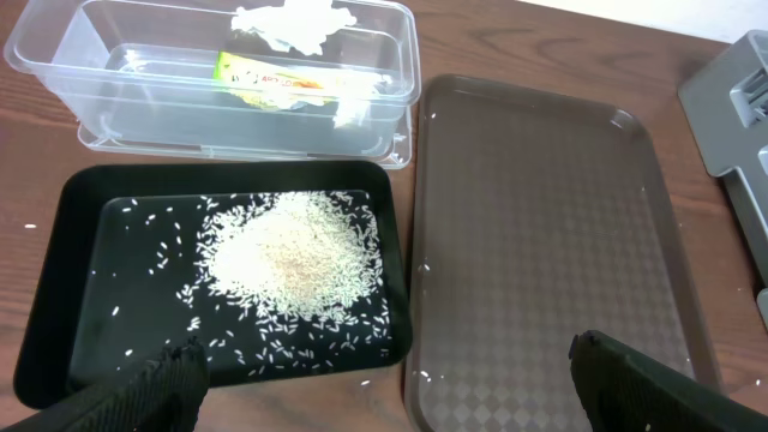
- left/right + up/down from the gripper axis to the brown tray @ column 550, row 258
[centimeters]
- Move the gripper 16.8 centimeters to the right and 14.3 centimeters down.
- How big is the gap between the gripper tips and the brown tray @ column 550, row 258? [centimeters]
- About 34.9 centimeters.
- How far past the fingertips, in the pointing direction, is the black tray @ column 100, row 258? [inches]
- That'd be 8.1 inches.
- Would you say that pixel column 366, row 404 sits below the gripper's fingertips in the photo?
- Yes.
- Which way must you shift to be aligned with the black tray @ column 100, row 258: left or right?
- Left, that's it.
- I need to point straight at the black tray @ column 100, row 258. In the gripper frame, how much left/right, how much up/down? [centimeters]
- To center the black tray @ column 100, row 258 on the tool axis, the gripper moves 24.2 centimeters to the left and 10.3 centimeters down.
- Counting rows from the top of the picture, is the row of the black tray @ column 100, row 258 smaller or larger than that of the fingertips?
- The row number is smaller for the black tray @ column 100, row 258.
